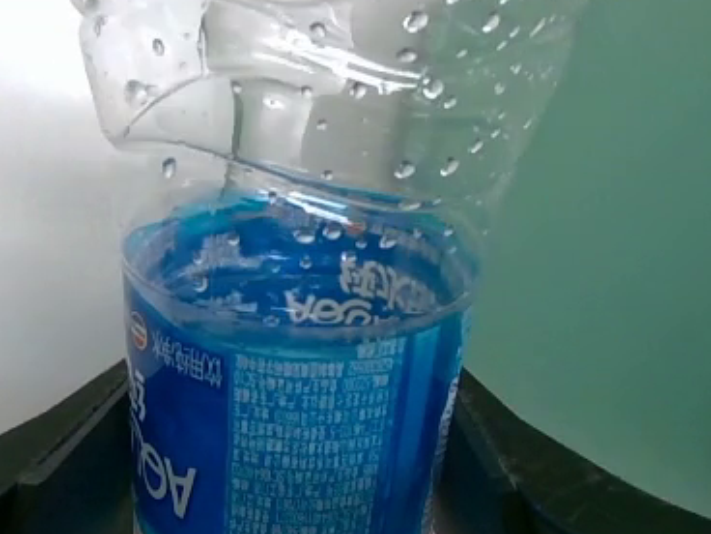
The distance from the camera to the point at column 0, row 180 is 24.8 centimetres.
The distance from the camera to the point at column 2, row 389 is 25.2 centimetres.
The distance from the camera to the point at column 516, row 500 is 8.1 centimetres.
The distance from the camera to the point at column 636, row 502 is 7.9 centimetres.
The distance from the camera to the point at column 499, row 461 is 9.4 centimetres.
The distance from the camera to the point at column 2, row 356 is 25.2 centimetres.
